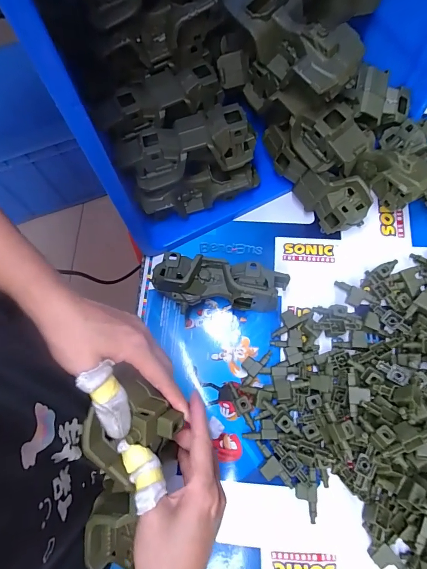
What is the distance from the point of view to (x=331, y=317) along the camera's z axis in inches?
19.02

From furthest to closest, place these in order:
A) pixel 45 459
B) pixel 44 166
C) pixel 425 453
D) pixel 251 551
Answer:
pixel 44 166
pixel 251 551
pixel 425 453
pixel 45 459

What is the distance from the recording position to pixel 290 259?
20.93 inches

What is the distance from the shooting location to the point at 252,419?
0.455 metres

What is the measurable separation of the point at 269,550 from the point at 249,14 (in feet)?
2.076

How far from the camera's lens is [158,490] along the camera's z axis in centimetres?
23.9

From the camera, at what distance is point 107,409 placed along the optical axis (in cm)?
24.8

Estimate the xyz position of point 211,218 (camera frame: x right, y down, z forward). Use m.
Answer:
(-0.004, -0.105, 0.548)

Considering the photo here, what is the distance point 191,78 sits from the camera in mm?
474

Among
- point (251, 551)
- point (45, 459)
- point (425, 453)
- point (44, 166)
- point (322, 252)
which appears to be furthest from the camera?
point (44, 166)

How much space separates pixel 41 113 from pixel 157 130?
1300 mm

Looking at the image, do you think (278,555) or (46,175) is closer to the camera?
(278,555)

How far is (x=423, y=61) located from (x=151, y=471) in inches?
23.29

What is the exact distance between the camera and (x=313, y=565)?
1.319 ft

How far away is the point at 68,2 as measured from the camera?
0.381m

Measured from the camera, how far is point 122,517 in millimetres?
264

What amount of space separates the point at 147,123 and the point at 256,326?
0.328m

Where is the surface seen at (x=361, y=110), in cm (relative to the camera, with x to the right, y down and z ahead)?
(20.6, -24.2, 48.8)

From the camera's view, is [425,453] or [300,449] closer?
[425,453]

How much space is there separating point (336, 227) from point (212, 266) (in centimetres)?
18.8

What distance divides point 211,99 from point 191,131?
0.250ft

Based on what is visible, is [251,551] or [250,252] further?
[250,252]

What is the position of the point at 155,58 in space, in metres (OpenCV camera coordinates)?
(-0.080, -0.309, 0.475)
